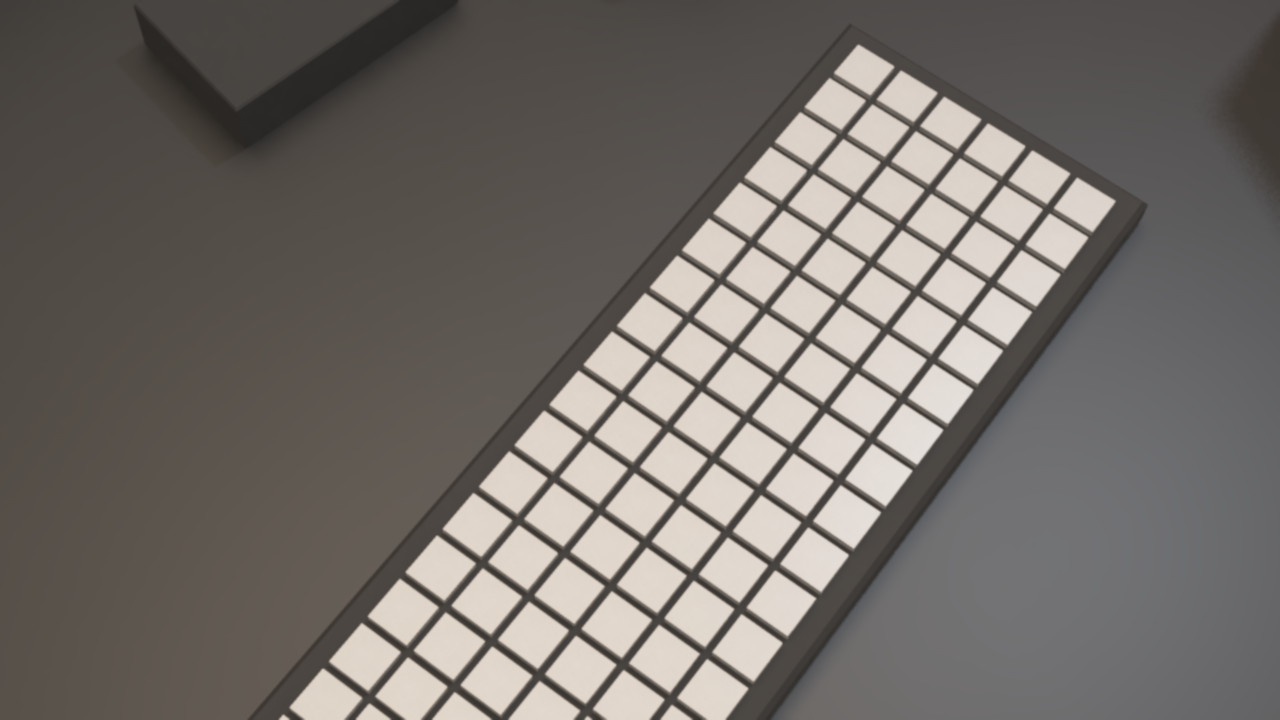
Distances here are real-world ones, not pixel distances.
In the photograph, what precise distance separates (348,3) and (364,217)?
80 mm

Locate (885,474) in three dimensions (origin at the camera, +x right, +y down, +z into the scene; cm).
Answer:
(8.2, 3.8, 71.2)

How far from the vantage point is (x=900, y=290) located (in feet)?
2.44

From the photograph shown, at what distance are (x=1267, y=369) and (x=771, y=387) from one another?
0.18 meters

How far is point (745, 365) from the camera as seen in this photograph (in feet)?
2.39

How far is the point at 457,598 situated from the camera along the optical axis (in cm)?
69.0

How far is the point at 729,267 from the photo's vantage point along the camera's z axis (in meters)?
0.75

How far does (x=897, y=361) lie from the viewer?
732 mm

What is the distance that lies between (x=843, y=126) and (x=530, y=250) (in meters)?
0.12

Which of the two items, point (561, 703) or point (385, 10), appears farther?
point (385, 10)

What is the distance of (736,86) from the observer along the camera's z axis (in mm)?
802

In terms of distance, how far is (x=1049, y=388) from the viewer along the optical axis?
74.8cm

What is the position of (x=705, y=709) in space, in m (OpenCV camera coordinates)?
(0.021, 0.110, 0.673)

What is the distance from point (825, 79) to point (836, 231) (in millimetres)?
67

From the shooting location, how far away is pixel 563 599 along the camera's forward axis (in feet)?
2.26

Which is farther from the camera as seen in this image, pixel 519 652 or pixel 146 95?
pixel 146 95

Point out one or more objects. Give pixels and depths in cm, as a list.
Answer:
- keyboard (737,422): 72.1 cm

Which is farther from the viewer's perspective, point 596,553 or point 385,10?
point 385,10
